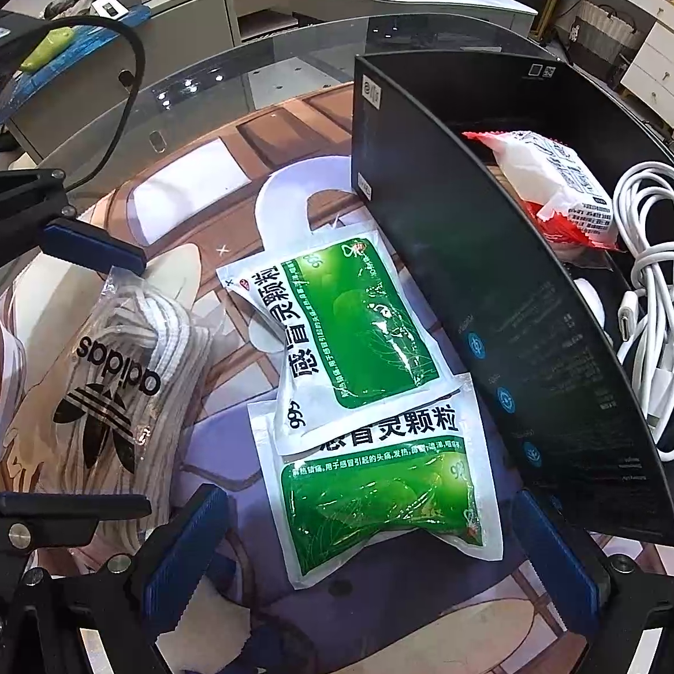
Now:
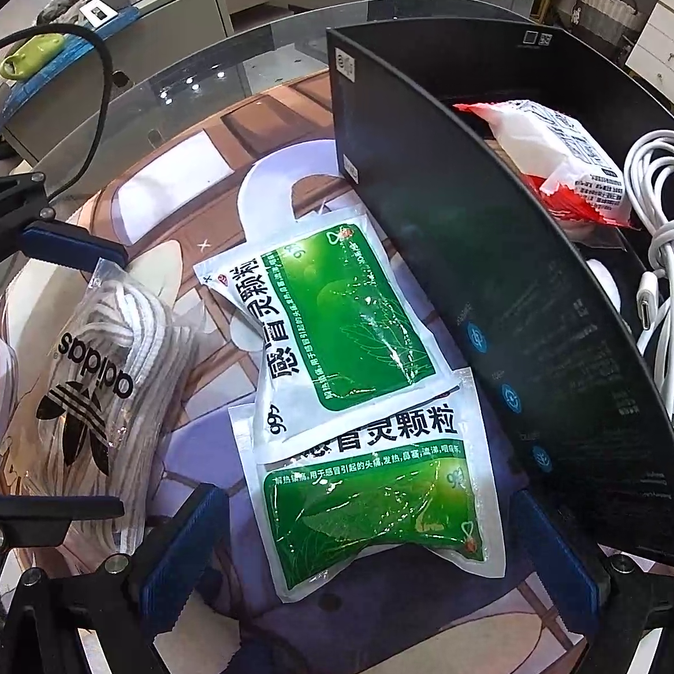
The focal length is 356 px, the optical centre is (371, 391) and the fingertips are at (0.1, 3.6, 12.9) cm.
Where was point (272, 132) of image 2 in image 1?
[288, 145]
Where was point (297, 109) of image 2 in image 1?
[311, 124]
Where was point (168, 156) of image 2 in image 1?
[183, 161]
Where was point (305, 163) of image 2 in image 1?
[320, 178]
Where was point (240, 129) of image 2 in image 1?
[256, 140]
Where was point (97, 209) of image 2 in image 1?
[112, 208]
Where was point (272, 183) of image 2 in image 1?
[289, 195]
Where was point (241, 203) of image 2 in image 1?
[259, 212]
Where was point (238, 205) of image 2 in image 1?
[255, 214]
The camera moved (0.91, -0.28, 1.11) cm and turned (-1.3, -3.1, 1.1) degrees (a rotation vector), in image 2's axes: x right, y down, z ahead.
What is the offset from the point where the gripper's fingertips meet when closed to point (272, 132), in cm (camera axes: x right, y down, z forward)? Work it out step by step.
Match in image 1: (288, 145)
Lens distortion: too large to triangulate
Depth ≈ 11.8 cm
Right of the camera ≈ -4.2 cm
Down from the camera ≈ -11.1 cm
Offset = (right, down, depth) − fingertips = (-4.2, -11.1, 11.8) − (0.1, 3.6, 12.9) = (-4.3, -14.7, -1.1) cm
Would the fingertips close on that exact spot? no
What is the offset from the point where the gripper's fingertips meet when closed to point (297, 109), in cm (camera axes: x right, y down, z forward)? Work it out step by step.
Match in image 1: (311, 124)
Lens distortion: too large to triangulate
Depth ≈ 12.1 cm
Right of the camera ≈ -3.3 cm
Down from the camera ≈ -12.9 cm
Offset = (right, down, depth) − fingertips = (-3.3, -12.9, 12.1) − (0.1, 3.6, 12.9) = (-3.4, -16.5, -0.8) cm
Would the fingertips close on that exact spot? no
